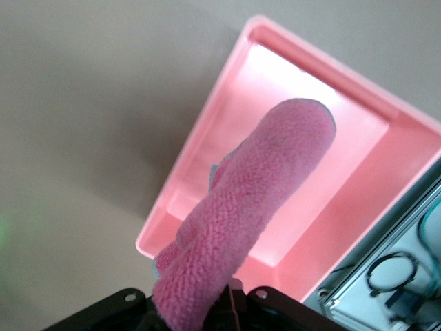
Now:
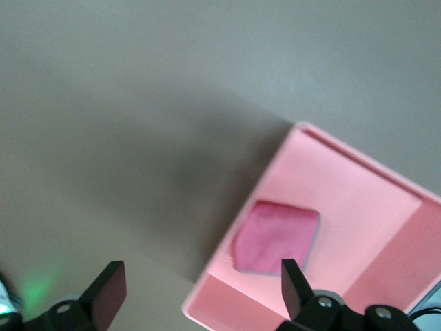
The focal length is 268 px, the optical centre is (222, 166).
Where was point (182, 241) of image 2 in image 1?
[135, 178]
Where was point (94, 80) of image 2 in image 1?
out of view
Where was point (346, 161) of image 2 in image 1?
[310, 79]
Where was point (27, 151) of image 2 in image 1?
out of view
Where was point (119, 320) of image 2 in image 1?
[76, 266]
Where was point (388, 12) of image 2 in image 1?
out of view
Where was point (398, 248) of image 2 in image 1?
[362, 175]
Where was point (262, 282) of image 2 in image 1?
hidden
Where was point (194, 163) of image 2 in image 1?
[143, 86]
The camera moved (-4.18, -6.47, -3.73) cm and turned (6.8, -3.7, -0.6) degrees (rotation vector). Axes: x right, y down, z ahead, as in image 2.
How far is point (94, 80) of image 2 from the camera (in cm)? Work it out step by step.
Same point in image 1: out of view, so can't triangulate
Estimated depth ~ 43.1 cm
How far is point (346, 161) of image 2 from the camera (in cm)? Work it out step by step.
Same point in image 1: (310, 79)
Lens distortion: small
Without the rotation = (310, 79) rotated by (-6.8, 3.7, 0.6) degrees = (327, 112)
Shift in y = 112 - 161 = -49 px
Pixels from centre = 112 - 166 = -54 px
Depth = (focal length * move down - pixels from centre * move ahead) / shift = (268 * (-6.47) - (-54) * (-3.73)) / (-49) = (-1733.96 - 201.42) / (-49) = -1935.38 / (-49) = 39.5 cm
